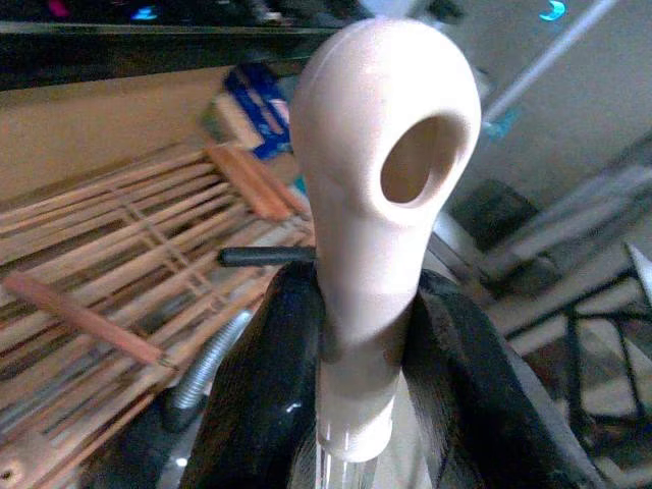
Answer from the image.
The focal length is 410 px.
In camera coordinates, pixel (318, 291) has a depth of 7.9 cm.
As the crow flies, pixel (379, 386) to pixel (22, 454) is 41.0 cm.
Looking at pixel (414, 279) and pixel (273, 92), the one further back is pixel (273, 92).
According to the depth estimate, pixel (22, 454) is 35.5 cm from the camera.
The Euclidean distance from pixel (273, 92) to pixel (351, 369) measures 89.5 cm.
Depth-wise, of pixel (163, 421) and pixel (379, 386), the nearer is pixel (379, 386).
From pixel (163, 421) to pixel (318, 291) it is 55.4 cm.
